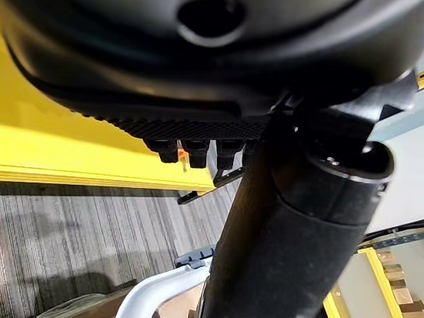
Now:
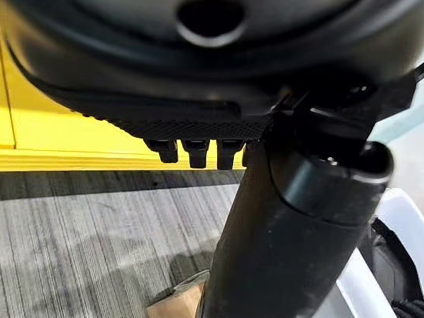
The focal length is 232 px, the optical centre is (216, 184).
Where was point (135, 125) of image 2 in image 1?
on the gripper
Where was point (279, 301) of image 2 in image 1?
on the gripper
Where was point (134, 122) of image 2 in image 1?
on the gripper
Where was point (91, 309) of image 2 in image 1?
out of view
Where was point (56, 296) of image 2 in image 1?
out of view
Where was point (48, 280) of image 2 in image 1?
out of view
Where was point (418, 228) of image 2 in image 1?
hidden
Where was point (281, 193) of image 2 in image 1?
on the gripper
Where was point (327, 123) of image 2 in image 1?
on the gripper
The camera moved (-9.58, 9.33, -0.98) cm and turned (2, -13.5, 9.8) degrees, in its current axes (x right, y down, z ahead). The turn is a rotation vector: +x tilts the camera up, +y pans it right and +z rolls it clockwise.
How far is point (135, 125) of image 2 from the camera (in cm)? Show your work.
Match in image 1: it moves with the camera, so can't triangulate
Depth ≈ 7.8 cm
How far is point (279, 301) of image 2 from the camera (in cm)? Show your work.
Match in image 1: it moves with the camera, so can't triangulate
Depth ≈ 8.6 cm
